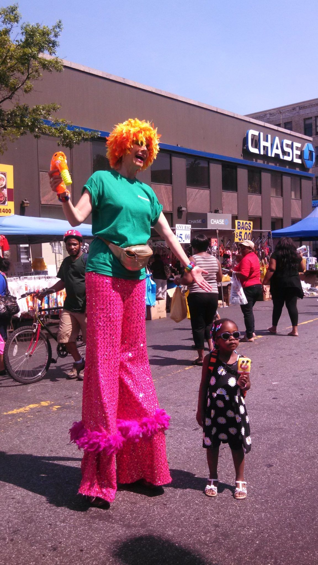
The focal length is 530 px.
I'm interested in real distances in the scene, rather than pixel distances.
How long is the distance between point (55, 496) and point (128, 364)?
0.95 metres

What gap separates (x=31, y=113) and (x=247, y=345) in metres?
7.69

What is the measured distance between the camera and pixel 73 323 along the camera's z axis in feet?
22.1

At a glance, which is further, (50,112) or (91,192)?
(50,112)

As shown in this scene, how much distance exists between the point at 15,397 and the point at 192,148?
20.3 metres

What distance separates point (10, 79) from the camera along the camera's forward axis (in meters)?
12.5

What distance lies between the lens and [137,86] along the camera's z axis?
70.4 feet

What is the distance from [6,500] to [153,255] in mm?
13586

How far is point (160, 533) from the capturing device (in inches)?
110

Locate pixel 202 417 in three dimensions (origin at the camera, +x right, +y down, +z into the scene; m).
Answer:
(0.27, 0.85, 3.31)

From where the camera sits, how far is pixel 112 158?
3299 millimetres

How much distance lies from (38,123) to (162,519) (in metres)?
11.4

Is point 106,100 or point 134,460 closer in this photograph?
point 134,460

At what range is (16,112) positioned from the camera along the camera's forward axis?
12367 mm

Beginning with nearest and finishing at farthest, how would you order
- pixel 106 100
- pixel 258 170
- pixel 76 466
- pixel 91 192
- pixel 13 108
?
pixel 91 192 → pixel 76 466 → pixel 13 108 → pixel 106 100 → pixel 258 170

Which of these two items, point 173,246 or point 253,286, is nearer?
point 173,246

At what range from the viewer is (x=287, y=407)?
5219 millimetres

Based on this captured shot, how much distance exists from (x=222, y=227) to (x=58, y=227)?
22.0 ft

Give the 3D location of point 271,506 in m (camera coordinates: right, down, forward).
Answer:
(0.67, 1.33, 3.14)

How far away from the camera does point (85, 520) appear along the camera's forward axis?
9.67 feet

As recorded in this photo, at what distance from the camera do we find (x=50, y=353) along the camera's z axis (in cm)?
685

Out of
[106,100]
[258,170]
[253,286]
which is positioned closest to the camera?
[253,286]

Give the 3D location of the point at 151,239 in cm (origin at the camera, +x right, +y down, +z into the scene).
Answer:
(-24, -142, 1739)
